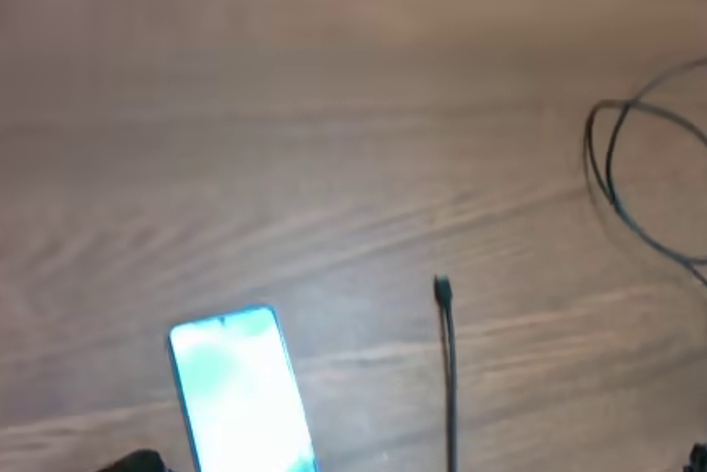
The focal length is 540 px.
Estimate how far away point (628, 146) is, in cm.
58.5
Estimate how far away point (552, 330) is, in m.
0.489
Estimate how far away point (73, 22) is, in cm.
41.3
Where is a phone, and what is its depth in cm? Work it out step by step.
Position in the image: (244, 415)
Endpoints: (192, 441), (303, 415)
Size in the image = sqrt((303 - 192)**2 + (441 - 415)**2) = 114 px
Actual size ~ 7.5 cm
Distance from the camera = focal length * actual size / size in the image = 540 * 7.5 / 114 = 35.5 cm
